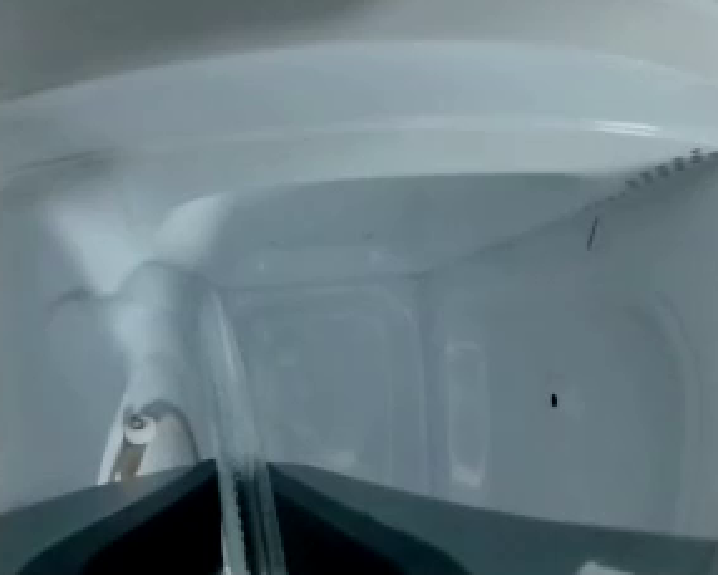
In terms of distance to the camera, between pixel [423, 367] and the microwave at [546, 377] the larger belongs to pixel [423, 367].
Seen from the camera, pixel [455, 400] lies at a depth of 10.8 in.
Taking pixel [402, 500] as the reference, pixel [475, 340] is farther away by 7.0 in.
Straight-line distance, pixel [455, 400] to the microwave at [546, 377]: 3.3 in.
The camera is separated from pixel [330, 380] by 11.7 in.
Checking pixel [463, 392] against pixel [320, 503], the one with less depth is pixel [320, 503].
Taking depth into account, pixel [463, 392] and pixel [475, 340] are 1.6 in apart.
